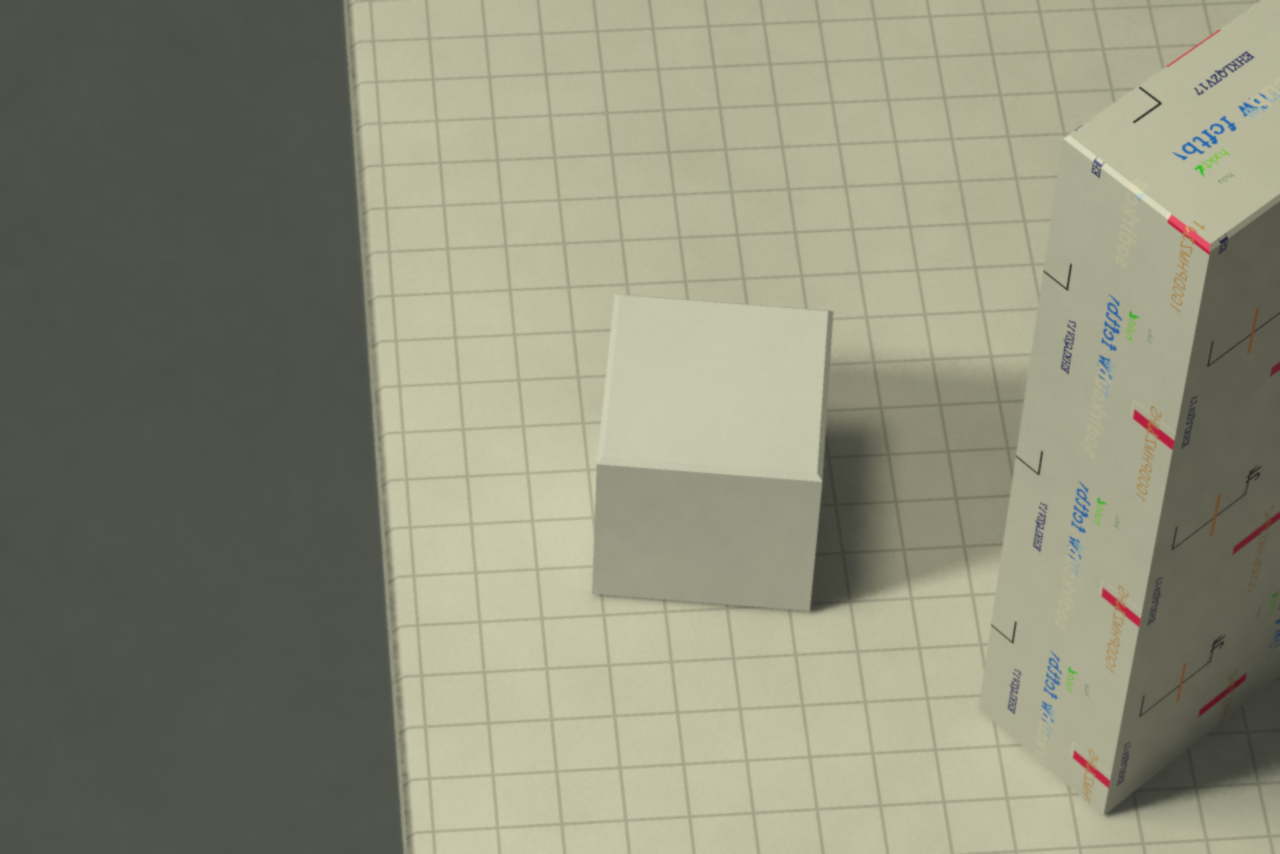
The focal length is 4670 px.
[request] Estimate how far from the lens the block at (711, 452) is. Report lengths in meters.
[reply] 0.946
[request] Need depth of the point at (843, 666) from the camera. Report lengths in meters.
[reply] 0.970
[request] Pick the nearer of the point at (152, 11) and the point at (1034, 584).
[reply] point at (1034, 584)
